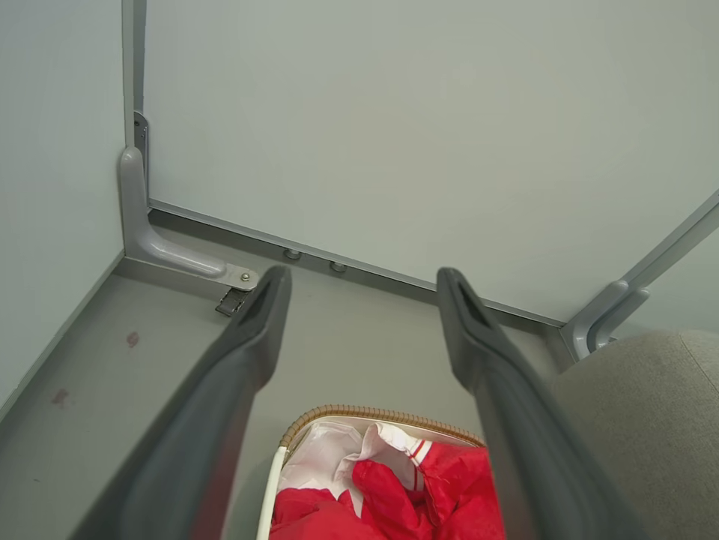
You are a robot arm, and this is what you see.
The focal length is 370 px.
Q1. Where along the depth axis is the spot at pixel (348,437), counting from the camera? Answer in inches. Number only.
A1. 17.5

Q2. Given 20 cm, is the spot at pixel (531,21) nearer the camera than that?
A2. nope

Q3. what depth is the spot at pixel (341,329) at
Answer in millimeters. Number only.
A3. 698

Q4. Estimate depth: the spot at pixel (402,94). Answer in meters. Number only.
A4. 0.515

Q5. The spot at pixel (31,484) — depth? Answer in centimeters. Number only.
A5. 38.8

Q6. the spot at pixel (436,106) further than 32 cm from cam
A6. yep

